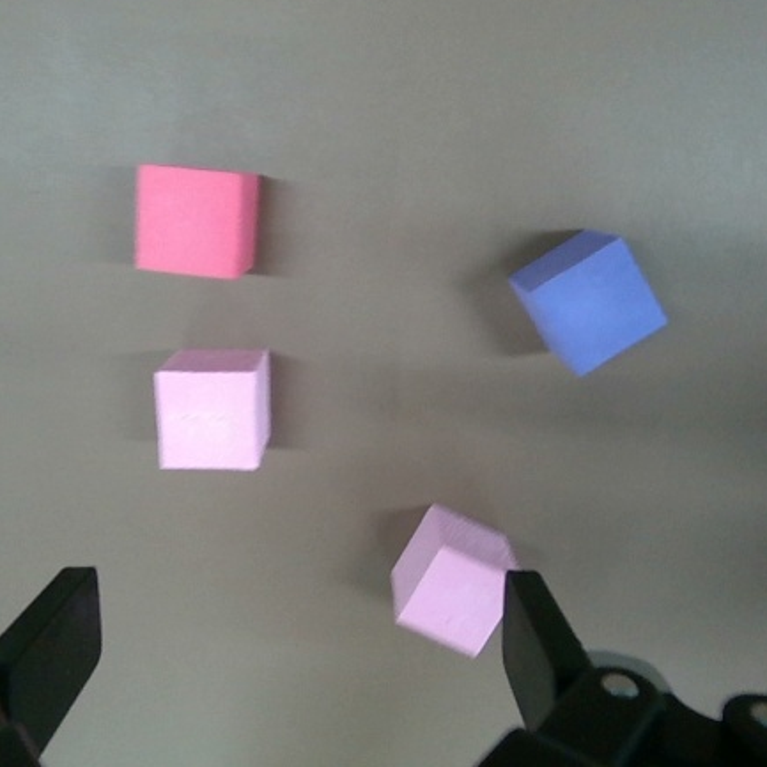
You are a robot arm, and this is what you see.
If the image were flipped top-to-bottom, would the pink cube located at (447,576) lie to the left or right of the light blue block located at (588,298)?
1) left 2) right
1
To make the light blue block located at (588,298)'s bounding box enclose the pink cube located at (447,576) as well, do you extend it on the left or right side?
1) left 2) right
1
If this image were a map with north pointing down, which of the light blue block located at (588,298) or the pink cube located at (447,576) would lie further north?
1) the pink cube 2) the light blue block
1
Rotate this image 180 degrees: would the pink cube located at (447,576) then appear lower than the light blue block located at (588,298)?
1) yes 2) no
2
